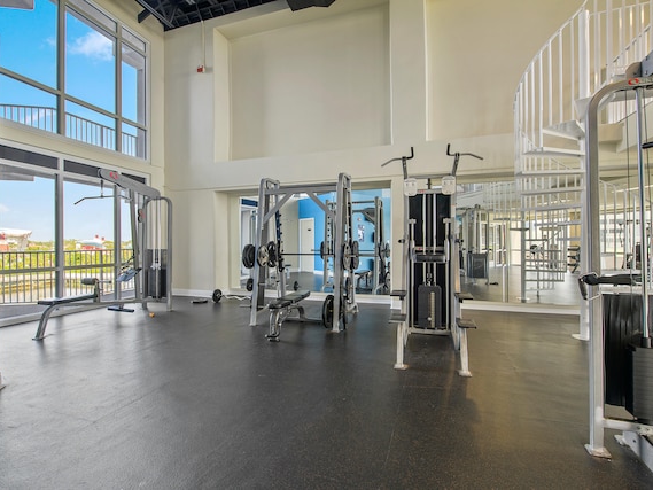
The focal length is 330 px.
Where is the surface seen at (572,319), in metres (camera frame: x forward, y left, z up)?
(4.79, -3.52, -1.07)

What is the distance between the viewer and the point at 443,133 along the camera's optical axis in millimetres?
5844

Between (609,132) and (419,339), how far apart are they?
3.55 m

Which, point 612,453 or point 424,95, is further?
point 424,95

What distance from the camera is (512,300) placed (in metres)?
6.12

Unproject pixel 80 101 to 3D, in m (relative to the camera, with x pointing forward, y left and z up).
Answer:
(5.64, 4.15, 2.42)

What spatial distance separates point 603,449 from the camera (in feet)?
5.79

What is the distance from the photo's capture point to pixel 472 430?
6.53ft

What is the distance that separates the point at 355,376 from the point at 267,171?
4.71 metres

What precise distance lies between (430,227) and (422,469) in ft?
8.97

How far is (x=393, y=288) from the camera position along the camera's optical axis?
5.94 meters

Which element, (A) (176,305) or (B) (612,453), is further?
(A) (176,305)

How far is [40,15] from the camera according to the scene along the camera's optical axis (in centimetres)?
523

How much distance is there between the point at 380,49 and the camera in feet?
20.4

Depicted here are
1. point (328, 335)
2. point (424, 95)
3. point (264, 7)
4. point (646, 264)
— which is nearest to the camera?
point (646, 264)

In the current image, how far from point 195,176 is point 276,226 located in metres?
2.91

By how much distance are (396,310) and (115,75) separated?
678cm

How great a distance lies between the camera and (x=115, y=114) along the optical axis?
20.7 ft

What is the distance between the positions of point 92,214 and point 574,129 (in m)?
7.09

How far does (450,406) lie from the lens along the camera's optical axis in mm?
2281

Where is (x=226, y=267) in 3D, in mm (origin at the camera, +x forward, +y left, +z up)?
(7222, 2162, -498)

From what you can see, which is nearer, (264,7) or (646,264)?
(646,264)

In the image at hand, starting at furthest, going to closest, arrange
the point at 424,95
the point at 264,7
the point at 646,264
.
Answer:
the point at 264,7, the point at 424,95, the point at 646,264
